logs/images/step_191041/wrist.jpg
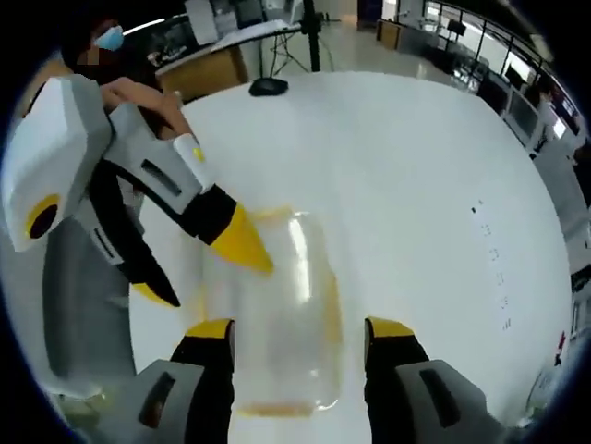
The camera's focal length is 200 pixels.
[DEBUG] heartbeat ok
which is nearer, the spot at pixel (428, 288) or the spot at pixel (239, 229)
the spot at pixel (239, 229)

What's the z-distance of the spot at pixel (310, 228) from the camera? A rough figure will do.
approximately 242 mm

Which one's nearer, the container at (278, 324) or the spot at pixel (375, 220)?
the container at (278, 324)

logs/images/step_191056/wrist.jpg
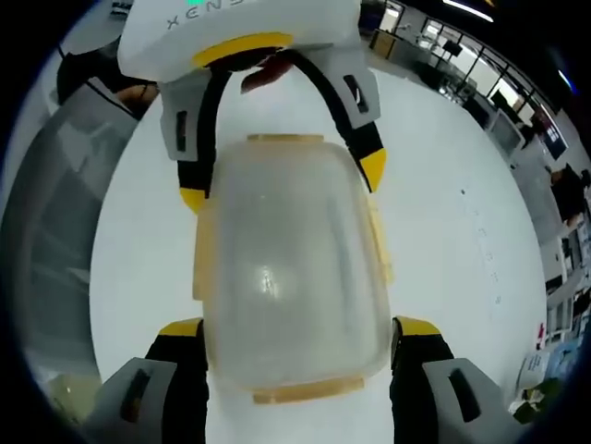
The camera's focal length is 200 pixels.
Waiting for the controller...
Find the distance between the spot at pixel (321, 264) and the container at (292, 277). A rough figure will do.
approximately 25 mm

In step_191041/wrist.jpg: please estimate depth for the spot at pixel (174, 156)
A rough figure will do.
approximately 73 mm

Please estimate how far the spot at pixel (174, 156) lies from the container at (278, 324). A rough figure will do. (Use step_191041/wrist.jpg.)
approximately 191 mm

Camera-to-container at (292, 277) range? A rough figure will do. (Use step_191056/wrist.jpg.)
approximately 141 mm

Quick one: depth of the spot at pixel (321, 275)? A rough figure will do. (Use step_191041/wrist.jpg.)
approximately 217 mm

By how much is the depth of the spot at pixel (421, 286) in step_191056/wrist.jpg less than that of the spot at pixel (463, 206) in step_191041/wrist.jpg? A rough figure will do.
49 mm

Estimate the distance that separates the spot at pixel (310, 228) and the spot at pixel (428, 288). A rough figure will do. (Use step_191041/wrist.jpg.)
approximately 169 mm

